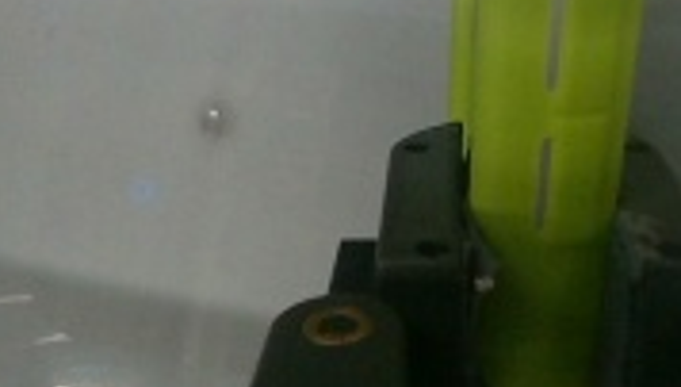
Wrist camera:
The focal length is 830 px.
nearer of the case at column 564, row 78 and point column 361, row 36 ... the case at column 564, row 78
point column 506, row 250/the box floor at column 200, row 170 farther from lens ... the box floor at column 200, row 170
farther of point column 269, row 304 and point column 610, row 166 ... point column 269, row 304
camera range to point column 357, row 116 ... 19.3 cm
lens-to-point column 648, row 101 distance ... 17.1 cm
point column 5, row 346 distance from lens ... 22.1 cm
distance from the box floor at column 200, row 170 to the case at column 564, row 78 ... 13.8 cm
